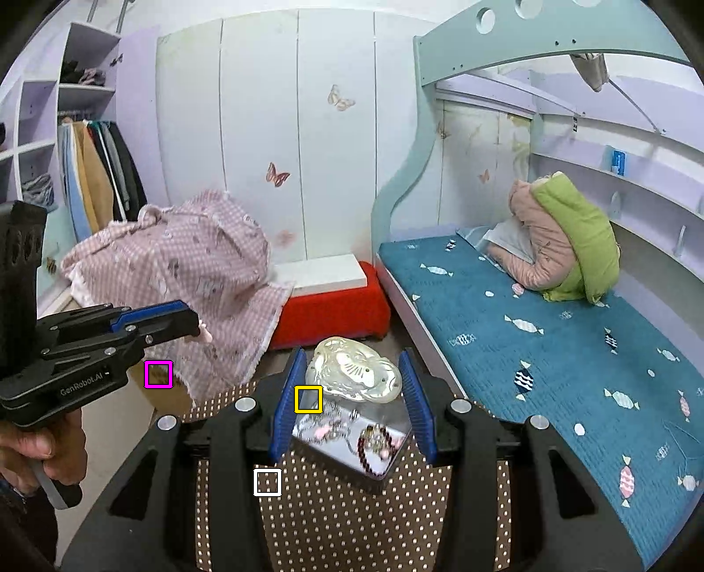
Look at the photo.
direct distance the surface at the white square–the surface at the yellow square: 127 mm.
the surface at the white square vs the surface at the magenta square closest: The surface at the white square.
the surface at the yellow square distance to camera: 272 mm.
